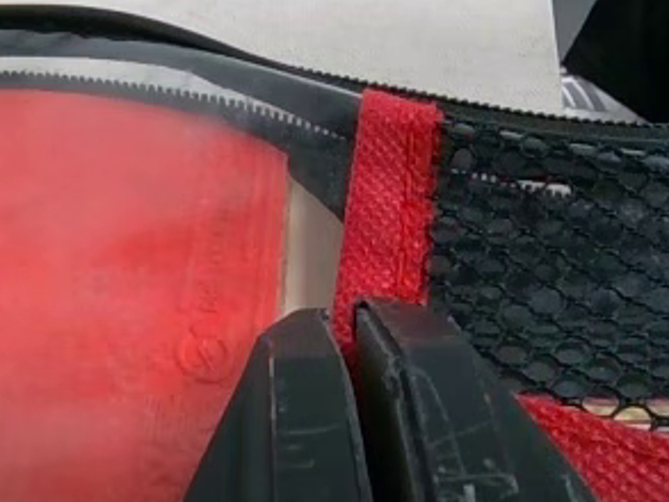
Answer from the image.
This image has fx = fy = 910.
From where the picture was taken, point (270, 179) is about 12.8 centimetres away.
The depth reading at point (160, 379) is 10.9 centimetres.
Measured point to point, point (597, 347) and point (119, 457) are 6.0 centimetres apart.
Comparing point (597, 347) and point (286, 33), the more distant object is point (286, 33).
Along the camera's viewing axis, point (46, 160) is 13.1 centimetres out.
